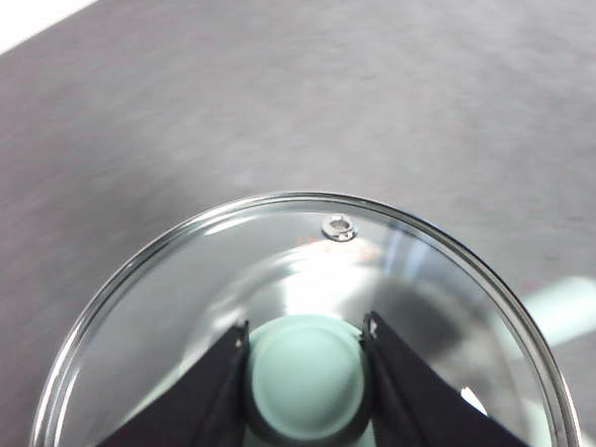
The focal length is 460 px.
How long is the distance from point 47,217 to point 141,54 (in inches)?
7.83

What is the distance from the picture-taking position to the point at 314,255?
6.86 inches

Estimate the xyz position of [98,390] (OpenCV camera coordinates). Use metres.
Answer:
(-0.062, 0.052, 0.145)

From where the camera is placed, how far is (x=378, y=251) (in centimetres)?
17.6

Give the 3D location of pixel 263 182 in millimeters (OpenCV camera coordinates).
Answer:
(-31, -37, 416)

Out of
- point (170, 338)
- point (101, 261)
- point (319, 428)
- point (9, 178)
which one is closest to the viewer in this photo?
point (319, 428)

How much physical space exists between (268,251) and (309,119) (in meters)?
0.302

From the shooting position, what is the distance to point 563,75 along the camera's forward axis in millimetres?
503

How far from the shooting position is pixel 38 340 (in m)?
0.342

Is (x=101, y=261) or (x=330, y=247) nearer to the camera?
(x=330, y=247)

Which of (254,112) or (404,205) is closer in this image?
(404,205)

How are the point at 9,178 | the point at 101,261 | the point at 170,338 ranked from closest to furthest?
the point at 170,338
the point at 101,261
the point at 9,178

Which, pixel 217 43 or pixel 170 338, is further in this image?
pixel 217 43

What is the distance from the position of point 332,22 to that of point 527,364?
0.460 meters

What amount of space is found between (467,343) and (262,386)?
0.313 ft

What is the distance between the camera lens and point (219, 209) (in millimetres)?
179

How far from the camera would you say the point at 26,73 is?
458 mm

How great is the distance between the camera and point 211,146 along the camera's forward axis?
43.1 cm

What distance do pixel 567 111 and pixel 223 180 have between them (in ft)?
1.194

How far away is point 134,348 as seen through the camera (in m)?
0.152

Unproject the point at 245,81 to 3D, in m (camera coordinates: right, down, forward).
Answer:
(-0.054, -0.145, 0.471)

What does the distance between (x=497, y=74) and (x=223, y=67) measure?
0.295 metres

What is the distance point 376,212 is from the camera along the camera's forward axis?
0.585 feet
